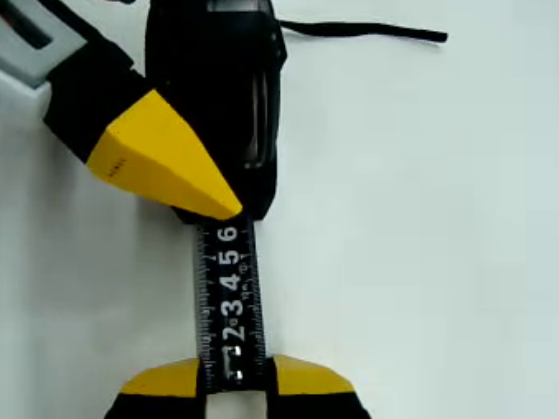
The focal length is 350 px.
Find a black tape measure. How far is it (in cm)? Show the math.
Location: (230, 327)
Opposite edges: (197, 308), (260, 302)
Apparent span = √((260 − 197)² + (308 − 302)²) = 63 px
Actual span ≈ 2.2 cm
Distance from the camera = focal length × actual span ÷ apparent span = 350 × 2.2 ÷ 63 = 12.2 cm
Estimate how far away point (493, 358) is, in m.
0.114
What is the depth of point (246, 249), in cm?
12.8
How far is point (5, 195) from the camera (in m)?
0.166
